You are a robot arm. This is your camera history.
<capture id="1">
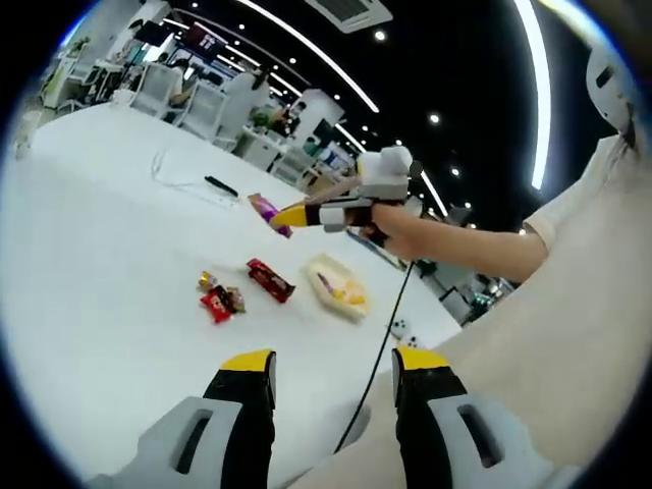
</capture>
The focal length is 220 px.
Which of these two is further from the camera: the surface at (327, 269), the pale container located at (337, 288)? surface at (327, 269)
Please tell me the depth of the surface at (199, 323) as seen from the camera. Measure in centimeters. 23
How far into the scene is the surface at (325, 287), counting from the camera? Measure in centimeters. 48
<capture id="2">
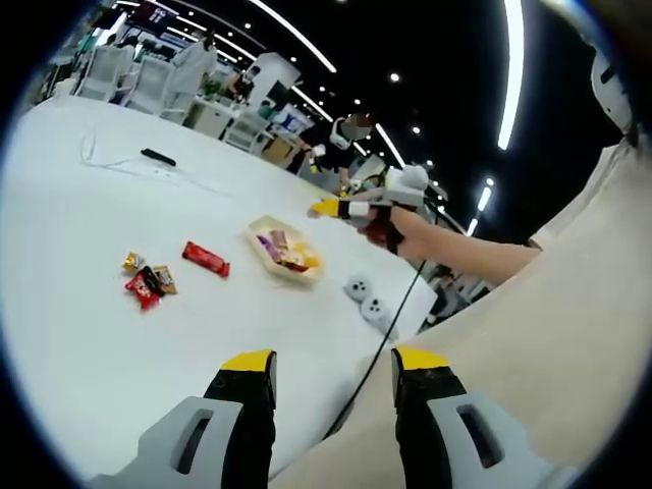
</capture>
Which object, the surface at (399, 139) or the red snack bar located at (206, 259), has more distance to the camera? surface at (399, 139)
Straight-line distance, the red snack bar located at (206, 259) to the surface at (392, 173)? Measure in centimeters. 34
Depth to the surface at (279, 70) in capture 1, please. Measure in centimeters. 435
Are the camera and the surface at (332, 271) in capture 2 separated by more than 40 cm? Yes.
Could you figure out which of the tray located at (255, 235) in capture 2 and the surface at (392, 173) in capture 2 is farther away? tray located at (255, 235) in capture 2
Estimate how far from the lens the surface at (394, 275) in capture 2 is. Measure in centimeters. 107
